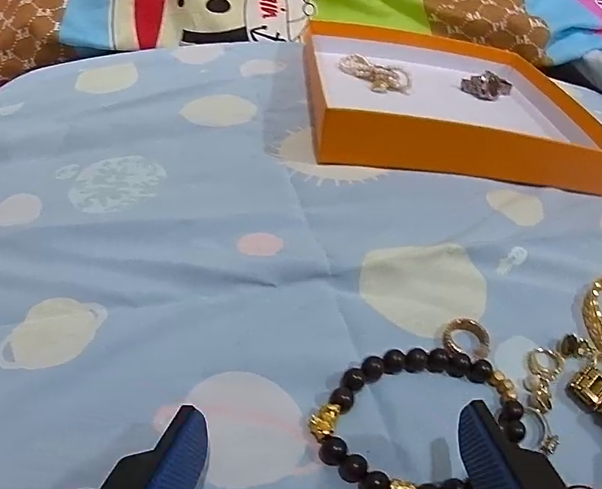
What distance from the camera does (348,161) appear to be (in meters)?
0.241

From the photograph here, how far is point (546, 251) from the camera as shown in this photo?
0.204 m

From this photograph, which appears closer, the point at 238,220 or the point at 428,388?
the point at 428,388

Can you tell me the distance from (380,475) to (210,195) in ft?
0.487

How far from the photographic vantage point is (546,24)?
1.469ft

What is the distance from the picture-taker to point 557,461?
0.125m

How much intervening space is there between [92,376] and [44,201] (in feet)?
0.369

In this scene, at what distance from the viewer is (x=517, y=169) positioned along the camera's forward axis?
0.244 meters

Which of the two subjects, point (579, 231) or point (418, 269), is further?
point (579, 231)

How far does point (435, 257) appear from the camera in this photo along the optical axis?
0.194 m

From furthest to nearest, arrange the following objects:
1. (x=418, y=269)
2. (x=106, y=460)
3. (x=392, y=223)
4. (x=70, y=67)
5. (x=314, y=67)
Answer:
(x=70, y=67)
(x=314, y=67)
(x=392, y=223)
(x=418, y=269)
(x=106, y=460)

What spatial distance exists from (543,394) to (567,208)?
13.8 centimetres

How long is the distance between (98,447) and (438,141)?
0.686 ft

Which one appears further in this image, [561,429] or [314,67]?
[314,67]

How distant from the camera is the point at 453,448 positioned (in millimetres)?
130

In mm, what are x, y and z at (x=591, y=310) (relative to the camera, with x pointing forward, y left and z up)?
(173, -127, -27)

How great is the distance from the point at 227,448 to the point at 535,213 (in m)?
0.197

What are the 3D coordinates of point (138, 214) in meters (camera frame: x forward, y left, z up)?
(0.204, 0.075, 0.015)

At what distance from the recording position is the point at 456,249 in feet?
0.647

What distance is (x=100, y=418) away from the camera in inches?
5.10

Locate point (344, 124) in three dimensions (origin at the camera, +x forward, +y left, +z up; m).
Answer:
(0.226, -0.021, 0.060)

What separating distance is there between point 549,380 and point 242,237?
0.450 ft

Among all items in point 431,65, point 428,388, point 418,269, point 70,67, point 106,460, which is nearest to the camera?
point 106,460
